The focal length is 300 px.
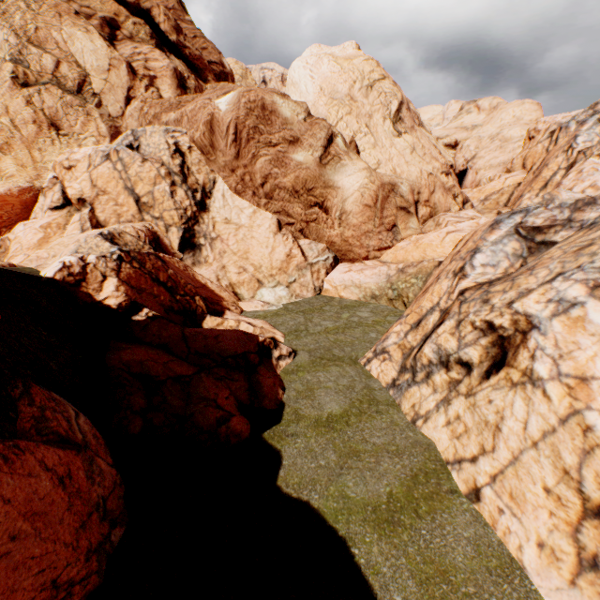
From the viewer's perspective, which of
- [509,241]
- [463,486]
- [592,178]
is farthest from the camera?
[592,178]

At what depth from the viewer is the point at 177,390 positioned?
31.1ft

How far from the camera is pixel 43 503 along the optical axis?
4441 mm

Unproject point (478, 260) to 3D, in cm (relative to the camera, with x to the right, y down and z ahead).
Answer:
(602, -134, 1012)

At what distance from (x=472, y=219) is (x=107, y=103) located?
3223 cm

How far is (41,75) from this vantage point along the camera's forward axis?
78.3 feet

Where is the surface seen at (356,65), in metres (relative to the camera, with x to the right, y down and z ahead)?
(5.05, -20.93, 26.73)

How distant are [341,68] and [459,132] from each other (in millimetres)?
53851

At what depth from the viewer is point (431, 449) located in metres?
8.59

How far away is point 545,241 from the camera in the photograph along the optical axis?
919 centimetres

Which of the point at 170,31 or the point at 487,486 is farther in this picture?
the point at 170,31

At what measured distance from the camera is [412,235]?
78.2 feet

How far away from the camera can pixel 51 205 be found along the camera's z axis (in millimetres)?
21344

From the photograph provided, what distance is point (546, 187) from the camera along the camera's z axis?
88.4ft

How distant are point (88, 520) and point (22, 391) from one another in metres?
2.70

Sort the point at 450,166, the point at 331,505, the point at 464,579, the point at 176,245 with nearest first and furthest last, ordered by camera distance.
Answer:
the point at 464,579 < the point at 331,505 < the point at 176,245 < the point at 450,166

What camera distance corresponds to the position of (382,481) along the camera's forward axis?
7531 millimetres

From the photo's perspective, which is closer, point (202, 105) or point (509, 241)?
point (509, 241)

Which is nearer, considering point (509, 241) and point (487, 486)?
point (487, 486)

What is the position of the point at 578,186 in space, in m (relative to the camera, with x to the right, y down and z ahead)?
(10.88, -4.44, 11.70)

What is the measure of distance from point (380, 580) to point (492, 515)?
3010mm

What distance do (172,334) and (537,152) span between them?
174 feet

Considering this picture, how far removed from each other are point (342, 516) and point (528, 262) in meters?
9.11
